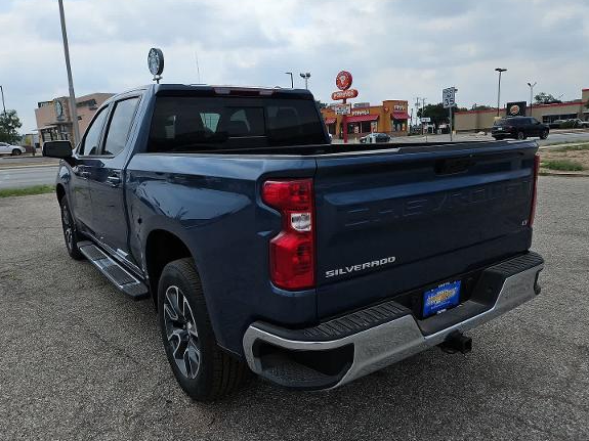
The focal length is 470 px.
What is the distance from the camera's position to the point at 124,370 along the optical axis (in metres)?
3.27

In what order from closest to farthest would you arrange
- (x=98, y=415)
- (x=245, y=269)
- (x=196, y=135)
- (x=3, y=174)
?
(x=245, y=269)
(x=98, y=415)
(x=196, y=135)
(x=3, y=174)

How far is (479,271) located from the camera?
9.08 feet

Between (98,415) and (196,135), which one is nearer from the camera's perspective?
(98,415)

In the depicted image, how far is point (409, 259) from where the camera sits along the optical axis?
2.38m

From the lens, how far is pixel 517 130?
35.5m

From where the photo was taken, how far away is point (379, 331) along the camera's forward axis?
2112 mm

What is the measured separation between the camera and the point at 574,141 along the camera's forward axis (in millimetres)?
30877

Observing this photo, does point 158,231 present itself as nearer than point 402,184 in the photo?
No

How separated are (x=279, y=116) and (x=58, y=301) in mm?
2793

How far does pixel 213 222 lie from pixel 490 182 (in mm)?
1571

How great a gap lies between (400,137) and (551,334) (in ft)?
216

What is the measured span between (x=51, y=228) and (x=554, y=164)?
541 inches

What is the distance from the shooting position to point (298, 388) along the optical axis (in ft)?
6.86

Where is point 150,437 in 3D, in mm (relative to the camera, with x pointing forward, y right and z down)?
(2554, -767, 1154)

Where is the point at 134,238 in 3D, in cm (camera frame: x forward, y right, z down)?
(346, -116, 13)

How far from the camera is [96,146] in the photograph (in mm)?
4622

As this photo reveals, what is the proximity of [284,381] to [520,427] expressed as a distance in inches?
53.4

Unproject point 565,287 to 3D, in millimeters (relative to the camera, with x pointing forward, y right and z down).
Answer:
(4452, 2571, 630)

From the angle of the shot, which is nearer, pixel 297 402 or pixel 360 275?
pixel 360 275

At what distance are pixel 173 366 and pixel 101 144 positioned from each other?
2411 mm

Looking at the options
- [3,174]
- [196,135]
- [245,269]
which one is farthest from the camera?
[3,174]

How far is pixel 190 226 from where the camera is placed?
99.1 inches
